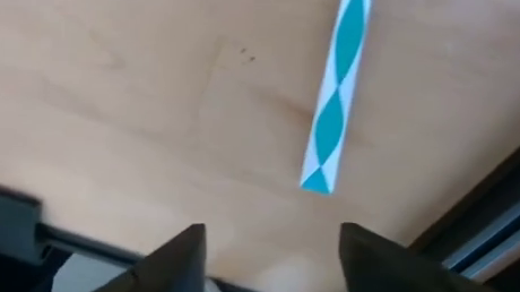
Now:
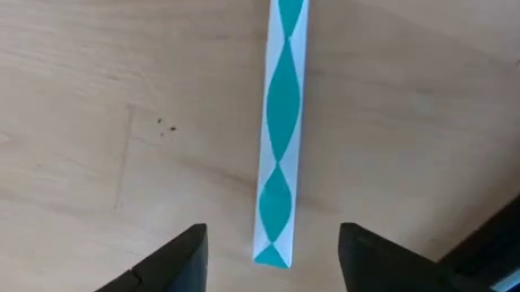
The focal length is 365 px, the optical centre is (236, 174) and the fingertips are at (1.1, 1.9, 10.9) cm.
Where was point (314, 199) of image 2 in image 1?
[358, 133]
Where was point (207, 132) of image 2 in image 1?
[281, 64]
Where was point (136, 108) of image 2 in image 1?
[226, 38]
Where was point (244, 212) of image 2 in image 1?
[299, 142]
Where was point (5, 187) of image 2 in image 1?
[97, 107]
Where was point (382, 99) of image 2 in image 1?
[428, 42]
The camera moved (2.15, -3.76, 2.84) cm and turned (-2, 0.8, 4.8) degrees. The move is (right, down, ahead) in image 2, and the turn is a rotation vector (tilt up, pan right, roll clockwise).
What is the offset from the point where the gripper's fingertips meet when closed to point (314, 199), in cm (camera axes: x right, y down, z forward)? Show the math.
Same point in image 1: (358, 133)
Lens distortion: small
Without the rotation = (358, 133) rotated by (2, -0.8, -4.8) degrees = (349, 110)
Disparity in y = 110 - 199 = -89 px
Pixels from centre = 110 - 174 = -64 px
Depth = (focal length × move down - pixels from centre × move ahead) / disparity = (365 × (-3.76) - (-64) × 2.84) / (-89) = (-1372.4 - (-181.76)) / (-89) = -1190.64 / (-89) = 13.4 cm
Right of the camera = (x - centre x) × depth / focal length = (314 - 236) × 13.4 / 365 = 2.9 cm
Down from the camera = (y - centre y) × depth / focal length = (199 - 174) × 13.4 / 365 = 0.9 cm
From the fingertips = (right, down, depth) - fingertips = (2.9, 0.9, 13.4) - (1.1, 1.9, 10.9) = (1.8, -1.0, 2.5) cm
If I closed now, would that point be between the fingertips? no
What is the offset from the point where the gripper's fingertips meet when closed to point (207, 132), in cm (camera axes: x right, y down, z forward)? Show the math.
Same point in image 1: (281, 64)
Lens distortion: small
Without the rotation = (281, 64) rotated by (2, -0.8, -4.8) degrees = (266, 47)
Disparity in y = 47 - 132 = -85 px
Pixels from centre = 47 - 174 = -127 px
Depth = (focal length × move down - pixels from centre × move ahead) / disparity = (365 × (-3.76) - (-127) × 2.84) / (-85) = (-1372.4 - (-360.68)) / (-85) = -1011.72 / (-85) = 11.9 cm
Right of the camera = (x - centre x) × depth / focal length = (207 - 236) × 11.9 / 365 = -0.9 cm
Down from the camera = (y - centre y) × depth / focal length = (132 - 174) × 11.9 / 365 = -1.4 cm
From the fingertips = (right, down, depth) - fingertips = (-0.9, -1.4, 11.9) - (1.1, 1.9, 10.9) = (-2.0, -3.3, 1.0) cm
If I closed now, would that point be between the fingertips? no
